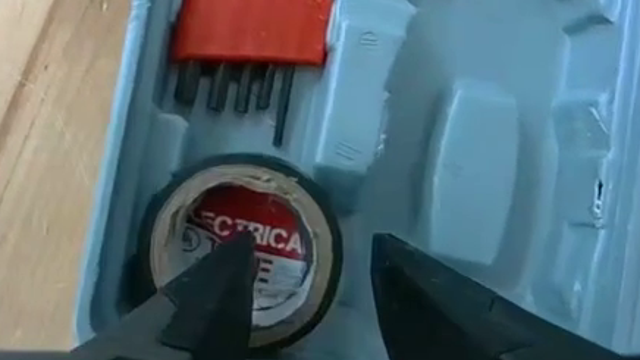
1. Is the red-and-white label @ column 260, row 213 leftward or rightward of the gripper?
Left
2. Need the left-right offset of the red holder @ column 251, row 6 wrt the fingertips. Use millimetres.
Left: 13 mm
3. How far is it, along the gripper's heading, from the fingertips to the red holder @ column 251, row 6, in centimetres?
About 1.5 cm
